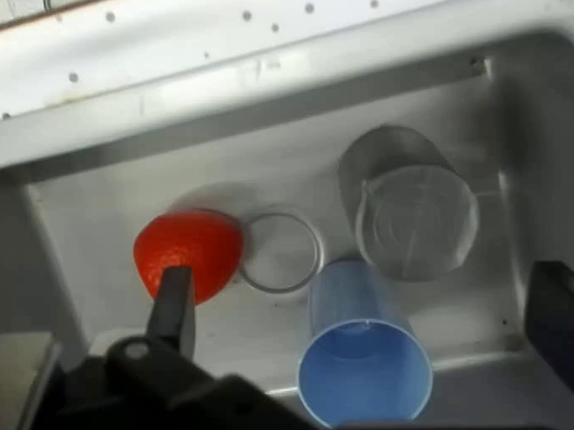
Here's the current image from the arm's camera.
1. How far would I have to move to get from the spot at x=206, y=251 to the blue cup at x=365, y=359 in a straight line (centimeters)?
7.5
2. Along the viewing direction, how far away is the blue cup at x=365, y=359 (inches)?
9.3
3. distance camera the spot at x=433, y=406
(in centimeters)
27.4
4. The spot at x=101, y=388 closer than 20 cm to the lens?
Yes.
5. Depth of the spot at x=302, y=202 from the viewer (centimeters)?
27.0
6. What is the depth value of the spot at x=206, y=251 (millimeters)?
249
